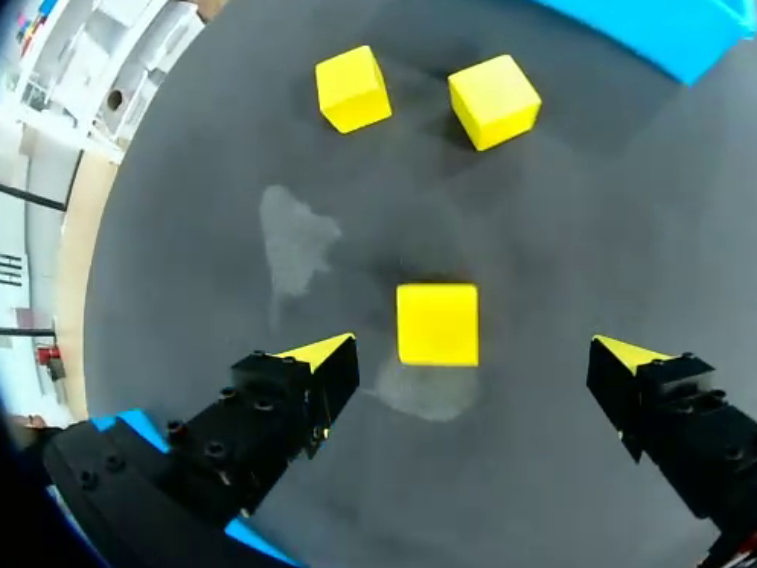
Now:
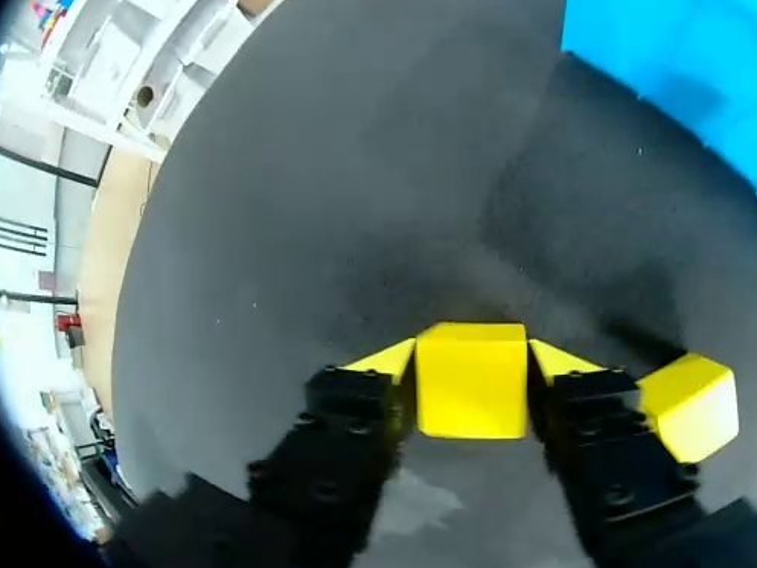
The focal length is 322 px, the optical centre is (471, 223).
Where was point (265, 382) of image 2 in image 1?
[220, 173]
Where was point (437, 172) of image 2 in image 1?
[341, 26]
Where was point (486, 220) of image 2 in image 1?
[364, 39]
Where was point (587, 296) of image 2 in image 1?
[421, 62]
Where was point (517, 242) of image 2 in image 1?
[380, 45]
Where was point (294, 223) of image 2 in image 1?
[259, 68]
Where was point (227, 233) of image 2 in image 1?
[213, 92]
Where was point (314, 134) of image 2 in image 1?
[276, 27]
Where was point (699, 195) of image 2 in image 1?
[500, 13]
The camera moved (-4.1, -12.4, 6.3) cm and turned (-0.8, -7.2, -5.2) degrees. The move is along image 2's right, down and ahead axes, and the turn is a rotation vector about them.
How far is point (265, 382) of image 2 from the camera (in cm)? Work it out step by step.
In image 1: (220, 173)
Lens distortion: too large to triangulate
Depth by eye: about 11.5 cm
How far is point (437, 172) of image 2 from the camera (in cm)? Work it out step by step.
In image 1: (341, 26)
Lens distortion: too large to triangulate
Depth by eye: about 12.0 cm
